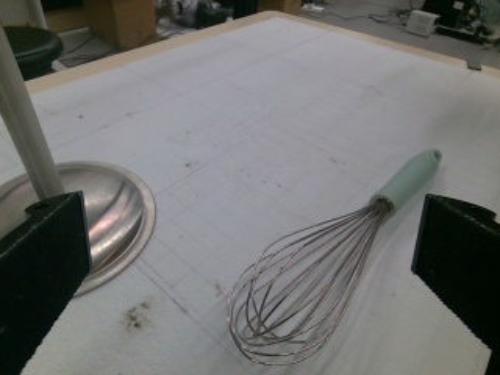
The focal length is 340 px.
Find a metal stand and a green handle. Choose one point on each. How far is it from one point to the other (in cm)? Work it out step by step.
Metal stand: at (119, 200), depth ≈ 28.0 cm
Green handle: at (417, 169), depth ≈ 30.1 cm
Offset in the image plane ≈ 26.1 cm
Depth offset = 30.1 - 28.0 = 2.1 cm
Straight-line distance = √(offset in the image plane² + depth offset²) = √(26.1² + 2.1²) = 26.2 cm
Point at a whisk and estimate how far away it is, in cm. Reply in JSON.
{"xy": [291, 292], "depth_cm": 22.9}
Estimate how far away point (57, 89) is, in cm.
43.6
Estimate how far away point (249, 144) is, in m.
0.36
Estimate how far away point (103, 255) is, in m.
0.24
